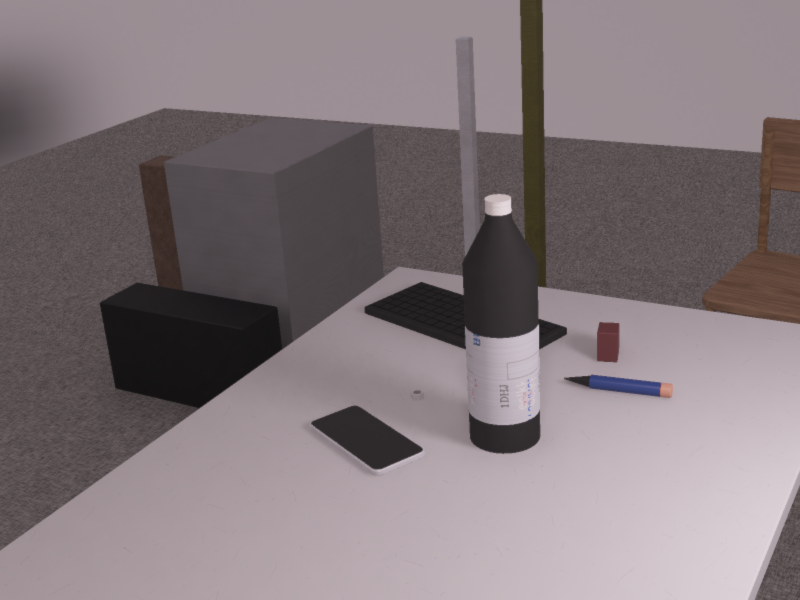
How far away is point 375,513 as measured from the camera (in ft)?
4.072

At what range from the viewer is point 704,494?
4.049 feet

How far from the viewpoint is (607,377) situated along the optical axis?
1.466m

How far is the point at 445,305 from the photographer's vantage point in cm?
172.6

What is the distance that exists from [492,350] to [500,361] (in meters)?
0.017

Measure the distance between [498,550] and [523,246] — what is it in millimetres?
343

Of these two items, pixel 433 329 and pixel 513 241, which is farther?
pixel 433 329

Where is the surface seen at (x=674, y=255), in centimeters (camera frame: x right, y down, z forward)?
(110.8, -18.0, 445.5)

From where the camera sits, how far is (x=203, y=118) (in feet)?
23.671

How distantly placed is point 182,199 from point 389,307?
1.939m

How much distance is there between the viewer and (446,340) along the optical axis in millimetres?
1636

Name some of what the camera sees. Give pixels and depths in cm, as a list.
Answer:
- phone [367, 440]: 137.5 cm
- bottle [502, 334]: 127.8 cm

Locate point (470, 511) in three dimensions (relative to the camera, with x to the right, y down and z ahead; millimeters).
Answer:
(79, 236, 1233)

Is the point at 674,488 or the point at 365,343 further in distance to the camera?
the point at 365,343

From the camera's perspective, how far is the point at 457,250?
4666mm

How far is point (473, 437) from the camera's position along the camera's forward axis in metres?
1.362

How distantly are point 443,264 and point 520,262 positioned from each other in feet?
10.736

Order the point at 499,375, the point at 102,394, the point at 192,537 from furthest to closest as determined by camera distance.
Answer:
the point at 102,394 → the point at 499,375 → the point at 192,537
